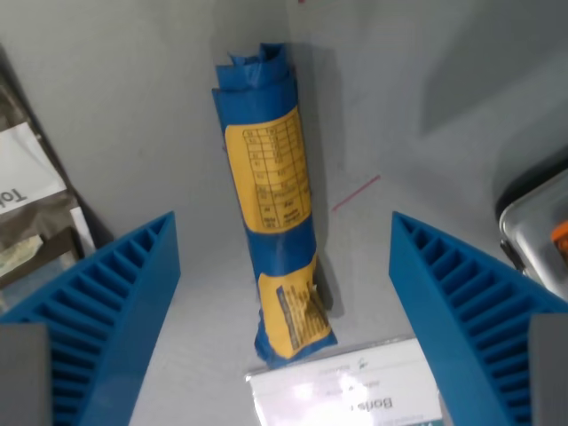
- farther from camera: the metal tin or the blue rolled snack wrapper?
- the metal tin
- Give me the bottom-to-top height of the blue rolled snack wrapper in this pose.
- about 3.3 centimeters
